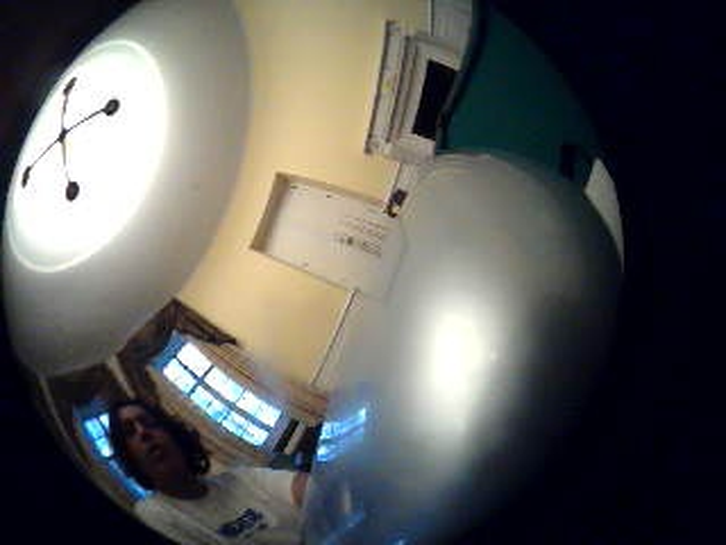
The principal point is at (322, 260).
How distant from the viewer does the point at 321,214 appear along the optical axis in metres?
2.748

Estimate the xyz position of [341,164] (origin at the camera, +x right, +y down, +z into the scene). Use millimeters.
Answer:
(288, -1418, 2383)

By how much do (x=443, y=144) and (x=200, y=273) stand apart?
372.3cm

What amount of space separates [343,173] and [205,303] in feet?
10.322

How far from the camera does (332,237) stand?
2.688 metres

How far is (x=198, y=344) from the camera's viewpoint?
2283 millimetres

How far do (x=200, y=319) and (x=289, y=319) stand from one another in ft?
5.139

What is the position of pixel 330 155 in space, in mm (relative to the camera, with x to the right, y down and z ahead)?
(123, -1577, 2387)

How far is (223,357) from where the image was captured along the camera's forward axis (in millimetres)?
2191

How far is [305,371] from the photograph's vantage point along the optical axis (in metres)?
2.226

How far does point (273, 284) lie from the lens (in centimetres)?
263.4

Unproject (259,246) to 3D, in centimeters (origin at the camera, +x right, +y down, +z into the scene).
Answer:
(-107.0, -24.9, 293.4)

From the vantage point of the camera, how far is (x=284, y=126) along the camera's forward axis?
2.413 m

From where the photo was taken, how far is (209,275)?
9.312 ft

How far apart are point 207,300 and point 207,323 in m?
0.427

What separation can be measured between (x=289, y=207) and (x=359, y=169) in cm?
128.7

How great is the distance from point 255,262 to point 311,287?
102.8 centimetres

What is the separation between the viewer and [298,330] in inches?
94.78
